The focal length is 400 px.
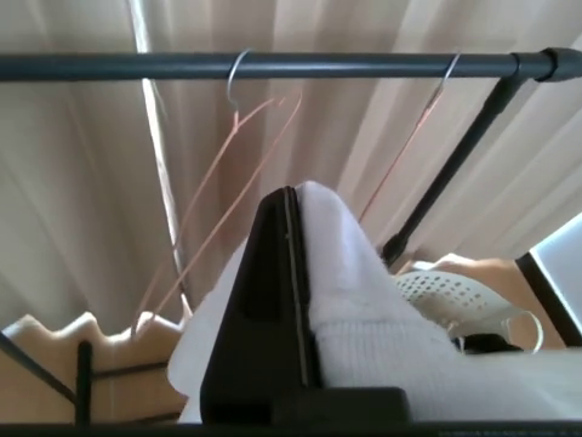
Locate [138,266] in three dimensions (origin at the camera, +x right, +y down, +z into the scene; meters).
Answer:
(-0.430, 0.134, 1.099)

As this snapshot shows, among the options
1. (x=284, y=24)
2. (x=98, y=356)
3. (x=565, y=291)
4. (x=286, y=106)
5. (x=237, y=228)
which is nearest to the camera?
(x=284, y=24)

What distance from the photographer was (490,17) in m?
0.693

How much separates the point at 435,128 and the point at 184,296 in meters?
0.889

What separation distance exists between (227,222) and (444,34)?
64.5 centimetres

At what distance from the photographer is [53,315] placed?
1.213 m

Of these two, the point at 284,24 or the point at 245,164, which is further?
the point at 245,164

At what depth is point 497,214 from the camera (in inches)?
53.85

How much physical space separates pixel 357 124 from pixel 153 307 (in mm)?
926

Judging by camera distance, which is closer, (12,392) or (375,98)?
(375,98)

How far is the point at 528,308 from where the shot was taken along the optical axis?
5.473ft

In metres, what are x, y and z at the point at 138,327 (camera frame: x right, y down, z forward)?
(-0.532, 0.378, 1.360)

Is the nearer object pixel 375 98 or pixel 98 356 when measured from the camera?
pixel 375 98

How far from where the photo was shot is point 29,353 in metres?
1.251

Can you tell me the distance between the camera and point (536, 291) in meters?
1.710

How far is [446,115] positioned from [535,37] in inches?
8.02

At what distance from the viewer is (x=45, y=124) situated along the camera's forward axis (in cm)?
63.5

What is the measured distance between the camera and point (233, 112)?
72.4cm

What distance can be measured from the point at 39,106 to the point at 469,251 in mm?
1528

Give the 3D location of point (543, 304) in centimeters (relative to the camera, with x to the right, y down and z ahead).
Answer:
(102.6, 34.9, 167.6)

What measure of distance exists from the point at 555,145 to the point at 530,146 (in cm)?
8.2

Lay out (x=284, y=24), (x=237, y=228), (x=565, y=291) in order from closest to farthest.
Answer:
(x=284, y=24)
(x=237, y=228)
(x=565, y=291)

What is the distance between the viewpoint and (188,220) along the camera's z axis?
95.7 cm
